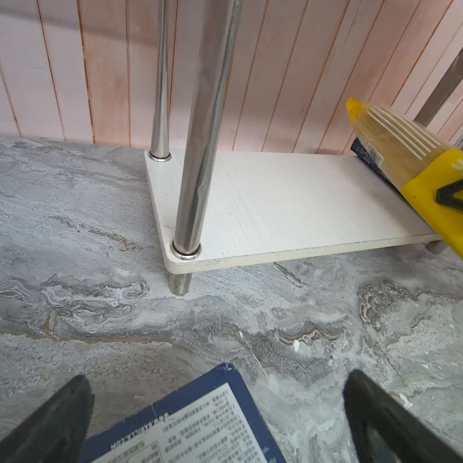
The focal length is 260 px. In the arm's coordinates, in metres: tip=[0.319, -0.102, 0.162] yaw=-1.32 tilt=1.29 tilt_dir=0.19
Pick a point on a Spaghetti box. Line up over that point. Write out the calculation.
Spaghetti box: at (205, 425)
Spot straight below the gripper: (189, 441)
Error right in the picture ≈ 0.009 m
Error up in the picture ≈ 0.008 m
Picture right, in the arm's axes = (cos(yaw), sin(yaw)) = (cos(-1.32), sin(-1.32)) = (0.248, -0.969)
Picture up, in the arm's axes = (-sin(yaw), cos(yaw)) = (0.969, 0.248)
Move = error right × picture right + error up × picture up = 0.009 × (0.248, -0.969) + 0.008 × (0.969, 0.248) = (0.010, -0.007) m
New position = tip + move = (0.319, -0.102) + (0.010, -0.007) = (0.329, -0.109) m
Length of the move = √(0.010² + (-0.007)²) = 0.012 m
Lined up already (within 0.02 m)? 0.012 < 0.02, so yes
